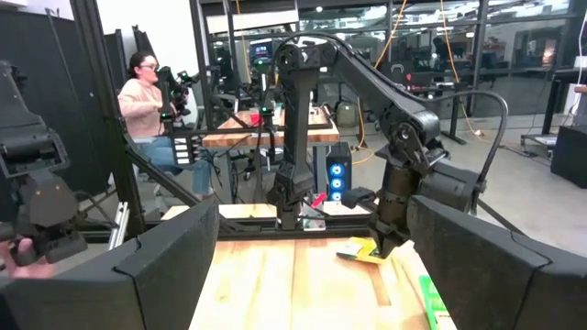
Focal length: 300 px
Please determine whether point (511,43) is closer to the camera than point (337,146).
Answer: nope
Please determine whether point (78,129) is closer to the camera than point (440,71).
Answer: yep
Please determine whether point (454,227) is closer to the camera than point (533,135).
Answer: yep
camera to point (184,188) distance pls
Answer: ~0.67 metres
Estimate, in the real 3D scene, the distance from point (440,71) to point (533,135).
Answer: ~1.42 metres
